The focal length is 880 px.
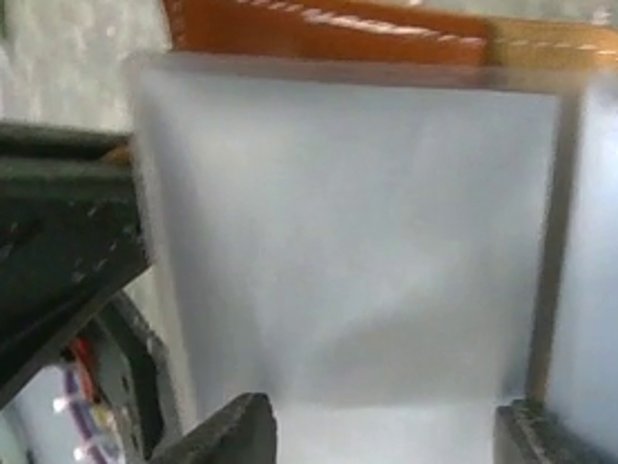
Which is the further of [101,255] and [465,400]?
[101,255]

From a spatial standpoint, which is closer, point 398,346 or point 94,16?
point 398,346

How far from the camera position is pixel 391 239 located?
12.8 centimetres

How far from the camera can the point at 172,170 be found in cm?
13.2

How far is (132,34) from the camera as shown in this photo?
27.0 cm

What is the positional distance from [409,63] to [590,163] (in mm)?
30

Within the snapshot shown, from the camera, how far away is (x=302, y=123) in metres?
0.124

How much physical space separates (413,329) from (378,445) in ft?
0.081

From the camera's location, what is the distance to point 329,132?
0.123 meters

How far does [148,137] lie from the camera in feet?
0.430

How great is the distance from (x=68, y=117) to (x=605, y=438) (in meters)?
0.291

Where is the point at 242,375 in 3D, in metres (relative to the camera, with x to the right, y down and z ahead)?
(-0.011, 0.024, 0.145)

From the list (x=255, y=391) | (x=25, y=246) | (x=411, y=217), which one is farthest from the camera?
(x=25, y=246)

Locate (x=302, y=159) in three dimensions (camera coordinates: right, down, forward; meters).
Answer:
(-0.001, -0.010, 0.126)

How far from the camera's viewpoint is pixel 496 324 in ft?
0.428

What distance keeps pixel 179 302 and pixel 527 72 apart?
64mm

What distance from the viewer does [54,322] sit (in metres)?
0.183

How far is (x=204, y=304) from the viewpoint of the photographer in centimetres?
14.1

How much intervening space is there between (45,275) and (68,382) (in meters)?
0.343

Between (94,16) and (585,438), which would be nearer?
(585,438)

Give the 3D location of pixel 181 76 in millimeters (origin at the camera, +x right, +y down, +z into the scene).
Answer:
(-17, -21, 126)

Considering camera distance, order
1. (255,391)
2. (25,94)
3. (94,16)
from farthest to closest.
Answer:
(25,94)
(94,16)
(255,391)
